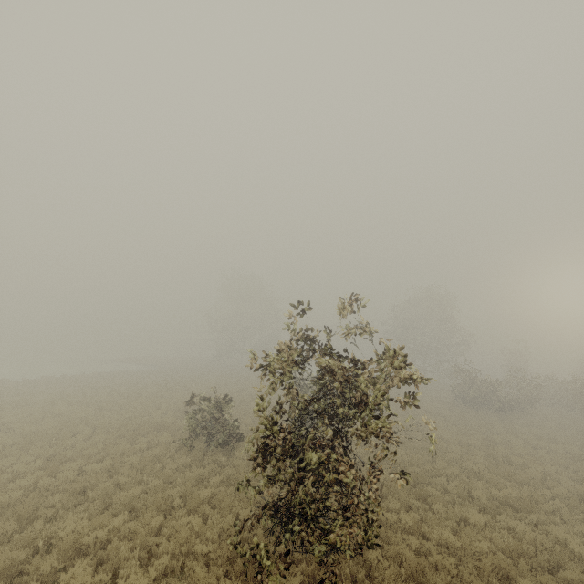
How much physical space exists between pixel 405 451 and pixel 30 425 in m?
20.7

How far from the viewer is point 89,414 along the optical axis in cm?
1903

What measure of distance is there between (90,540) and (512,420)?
28960 millimetres

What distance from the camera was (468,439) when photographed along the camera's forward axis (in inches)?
733

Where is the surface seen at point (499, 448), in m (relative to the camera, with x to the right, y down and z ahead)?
(11.65, 8.78, 16.39)

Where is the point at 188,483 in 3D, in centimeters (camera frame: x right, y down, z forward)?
(-378, 698, 1066)

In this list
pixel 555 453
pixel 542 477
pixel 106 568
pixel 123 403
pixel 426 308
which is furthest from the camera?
pixel 426 308

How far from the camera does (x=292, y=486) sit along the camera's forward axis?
602 centimetres

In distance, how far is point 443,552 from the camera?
8.38 m

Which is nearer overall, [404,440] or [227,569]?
[227,569]

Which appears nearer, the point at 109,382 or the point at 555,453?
the point at 555,453

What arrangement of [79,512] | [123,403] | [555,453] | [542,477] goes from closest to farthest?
[79,512] → [542,477] → [555,453] → [123,403]

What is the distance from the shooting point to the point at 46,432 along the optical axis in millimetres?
14703

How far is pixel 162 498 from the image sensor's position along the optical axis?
9773 mm

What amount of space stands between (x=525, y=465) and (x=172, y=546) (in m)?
16.7

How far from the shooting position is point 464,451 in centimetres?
1612

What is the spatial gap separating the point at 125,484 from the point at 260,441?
26.9 ft

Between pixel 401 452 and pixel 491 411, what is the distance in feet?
57.4

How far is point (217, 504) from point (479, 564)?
7890mm

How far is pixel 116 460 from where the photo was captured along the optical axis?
11906 millimetres

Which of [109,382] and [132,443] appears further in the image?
[109,382]
